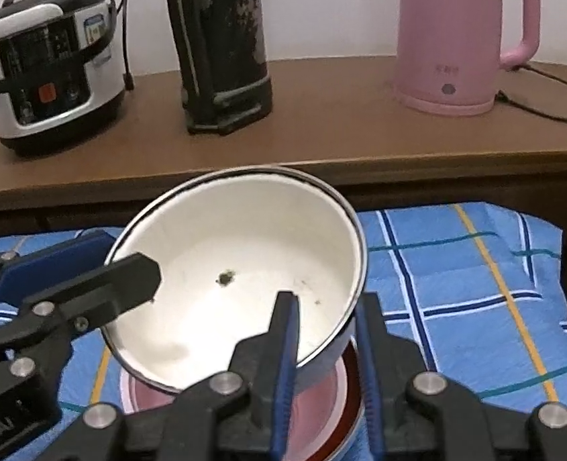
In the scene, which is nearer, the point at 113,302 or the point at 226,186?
the point at 113,302

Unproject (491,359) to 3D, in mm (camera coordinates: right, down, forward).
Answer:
(144, 94, 254)

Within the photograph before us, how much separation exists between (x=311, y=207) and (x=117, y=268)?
0.083 meters

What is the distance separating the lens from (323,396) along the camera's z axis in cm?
19.3

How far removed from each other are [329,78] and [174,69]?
30.9 centimetres

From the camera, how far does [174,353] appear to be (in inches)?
6.55

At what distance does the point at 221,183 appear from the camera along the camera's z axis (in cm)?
18.4

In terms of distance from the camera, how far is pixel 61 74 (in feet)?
1.376

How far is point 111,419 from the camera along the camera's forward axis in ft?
0.241

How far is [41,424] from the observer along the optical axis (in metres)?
0.083

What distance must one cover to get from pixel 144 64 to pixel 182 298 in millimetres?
658

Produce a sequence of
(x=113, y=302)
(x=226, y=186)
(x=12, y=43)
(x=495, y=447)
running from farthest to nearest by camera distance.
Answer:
(x=12, y=43), (x=226, y=186), (x=113, y=302), (x=495, y=447)

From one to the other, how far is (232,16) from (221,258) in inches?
12.39

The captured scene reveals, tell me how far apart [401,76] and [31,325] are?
19.76 inches

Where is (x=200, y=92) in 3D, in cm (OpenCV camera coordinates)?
(-9.4, -15.1, 43.0)

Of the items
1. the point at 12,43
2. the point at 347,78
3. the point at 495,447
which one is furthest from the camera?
the point at 347,78

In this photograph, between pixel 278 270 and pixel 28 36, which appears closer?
pixel 278 270

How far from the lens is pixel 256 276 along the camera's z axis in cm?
19.5

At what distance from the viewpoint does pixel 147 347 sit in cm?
16.1

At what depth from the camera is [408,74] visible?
474 mm

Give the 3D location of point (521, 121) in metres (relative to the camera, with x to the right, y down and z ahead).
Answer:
(0.301, -0.136, 0.446)

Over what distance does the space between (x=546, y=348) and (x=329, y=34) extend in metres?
0.622

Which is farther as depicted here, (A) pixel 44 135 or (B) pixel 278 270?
(A) pixel 44 135
